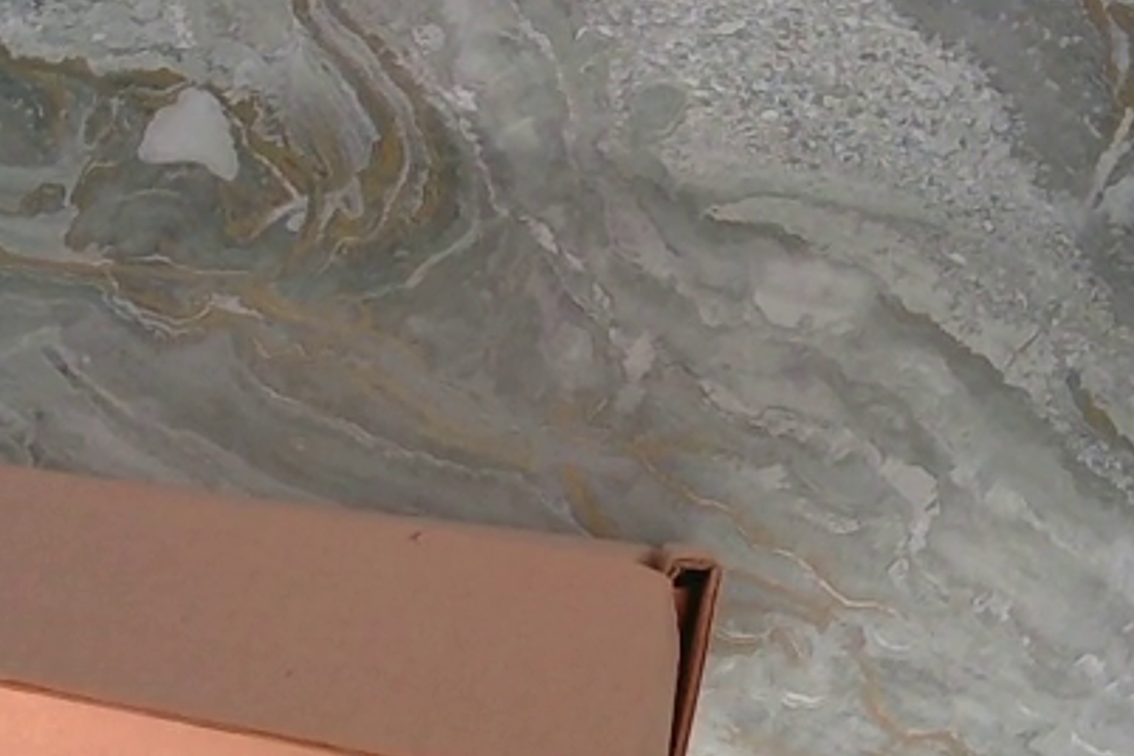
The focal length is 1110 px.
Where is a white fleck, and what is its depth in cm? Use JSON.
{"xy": [190, 131], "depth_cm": 23.1}
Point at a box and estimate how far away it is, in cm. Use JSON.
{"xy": [128, 672], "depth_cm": 10.0}
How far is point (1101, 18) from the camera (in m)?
0.229
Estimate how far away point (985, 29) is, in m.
0.229
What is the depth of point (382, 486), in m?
0.225
